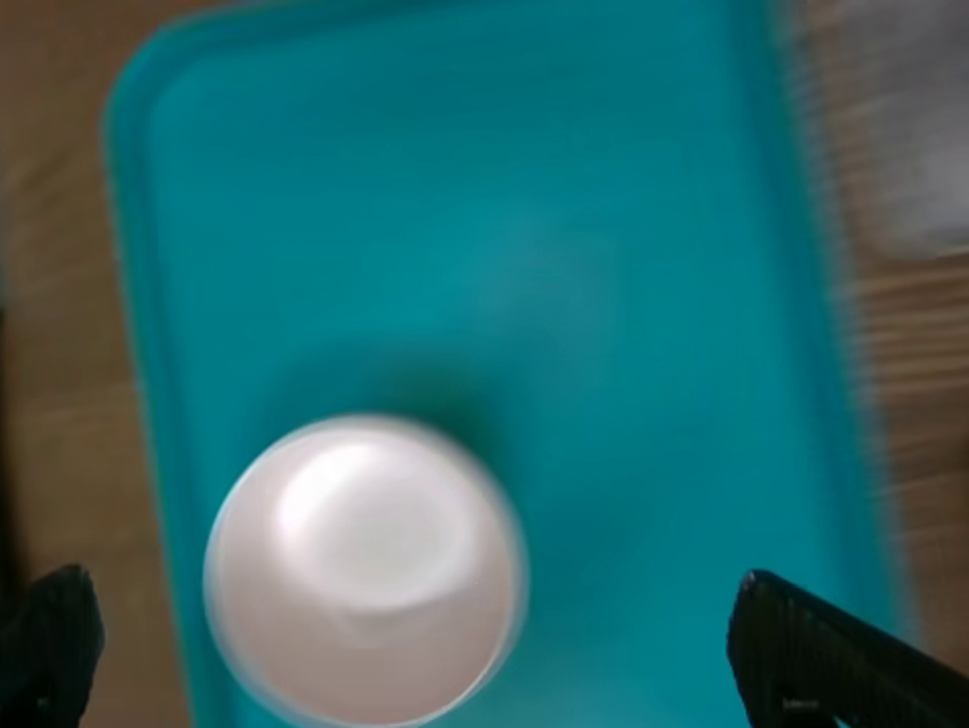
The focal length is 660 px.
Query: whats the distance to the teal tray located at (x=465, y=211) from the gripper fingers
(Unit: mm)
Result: 224
